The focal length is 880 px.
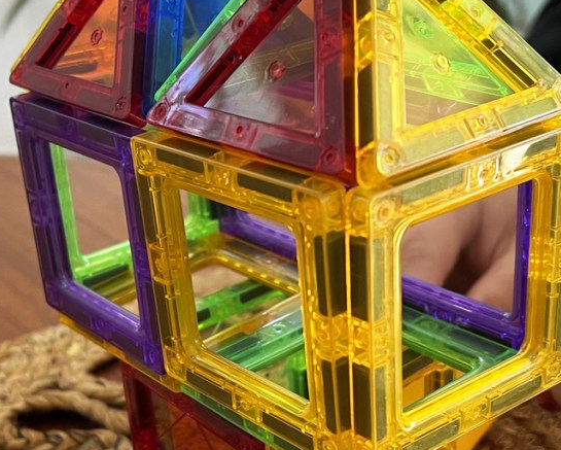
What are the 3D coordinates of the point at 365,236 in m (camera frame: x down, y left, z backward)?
(0.00, -0.02, -0.25)

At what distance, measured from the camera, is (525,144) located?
0.29m

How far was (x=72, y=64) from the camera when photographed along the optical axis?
359 millimetres

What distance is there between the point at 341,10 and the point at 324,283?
3.2 inches

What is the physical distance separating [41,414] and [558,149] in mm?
306

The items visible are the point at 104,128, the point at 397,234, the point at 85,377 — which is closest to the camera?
the point at 397,234

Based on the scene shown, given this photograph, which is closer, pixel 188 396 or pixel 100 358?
pixel 188 396

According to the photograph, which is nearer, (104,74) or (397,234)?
(397,234)

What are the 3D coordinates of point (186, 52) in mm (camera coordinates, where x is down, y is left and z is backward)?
(-65, 35, -336)

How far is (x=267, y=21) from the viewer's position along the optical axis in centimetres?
29

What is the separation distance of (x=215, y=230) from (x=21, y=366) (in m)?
0.15

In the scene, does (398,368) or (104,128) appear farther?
(104,128)

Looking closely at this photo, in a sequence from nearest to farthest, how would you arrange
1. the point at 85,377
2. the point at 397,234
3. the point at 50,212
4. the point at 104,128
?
the point at 397,234 → the point at 104,128 → the point at 50,212 → the point at 85,377

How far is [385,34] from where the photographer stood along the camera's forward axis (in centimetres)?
26

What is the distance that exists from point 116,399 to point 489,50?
283mm

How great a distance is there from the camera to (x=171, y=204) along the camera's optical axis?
32cm

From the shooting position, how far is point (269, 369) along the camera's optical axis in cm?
38

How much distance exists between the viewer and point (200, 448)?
38 centimetres

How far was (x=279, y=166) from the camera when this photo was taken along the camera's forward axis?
0.27m

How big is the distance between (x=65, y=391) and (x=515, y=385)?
256mm

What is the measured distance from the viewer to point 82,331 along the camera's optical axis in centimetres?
39

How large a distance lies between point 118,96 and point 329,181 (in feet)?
0.35

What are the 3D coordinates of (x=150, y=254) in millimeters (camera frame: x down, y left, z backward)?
(11, 48, -326)
